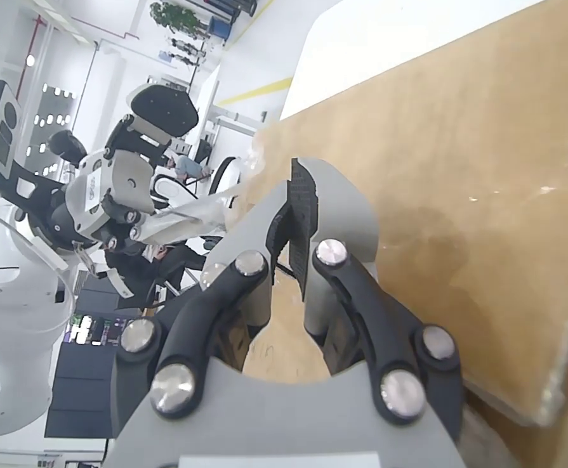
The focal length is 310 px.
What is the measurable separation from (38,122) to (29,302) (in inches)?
316.56

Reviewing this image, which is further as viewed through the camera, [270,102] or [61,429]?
[61,429]

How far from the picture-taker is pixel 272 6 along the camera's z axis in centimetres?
336.5

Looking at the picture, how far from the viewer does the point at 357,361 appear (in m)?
0.08

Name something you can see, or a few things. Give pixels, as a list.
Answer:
- box (470, 164)

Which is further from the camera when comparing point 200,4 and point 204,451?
point 200,4

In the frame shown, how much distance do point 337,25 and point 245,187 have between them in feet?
1.54

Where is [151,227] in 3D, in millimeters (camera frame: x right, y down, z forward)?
(-98, -5, 227)

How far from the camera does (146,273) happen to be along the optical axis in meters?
2.38

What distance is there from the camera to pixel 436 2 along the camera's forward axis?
32.0cm

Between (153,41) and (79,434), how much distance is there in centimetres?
706.7

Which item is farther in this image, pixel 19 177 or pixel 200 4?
pixel 200 4

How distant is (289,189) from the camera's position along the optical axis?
0.393ft

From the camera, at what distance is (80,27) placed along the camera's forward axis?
18.817 feet

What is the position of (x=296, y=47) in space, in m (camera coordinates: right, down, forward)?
(0.085, -1.615, 2.395)

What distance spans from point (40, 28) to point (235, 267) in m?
8.94

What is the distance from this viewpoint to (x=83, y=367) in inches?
185.50

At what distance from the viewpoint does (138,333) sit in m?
0.07
